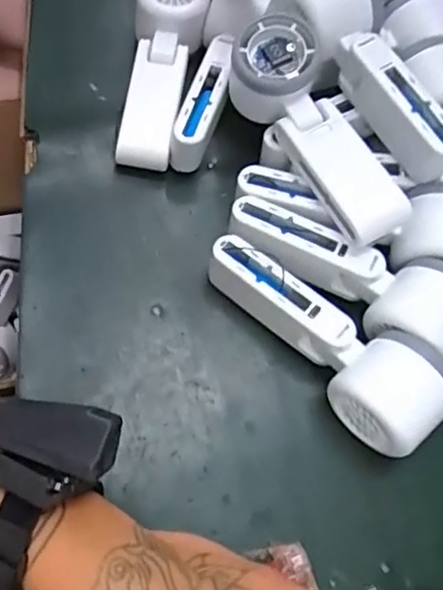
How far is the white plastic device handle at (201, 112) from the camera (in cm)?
44.9
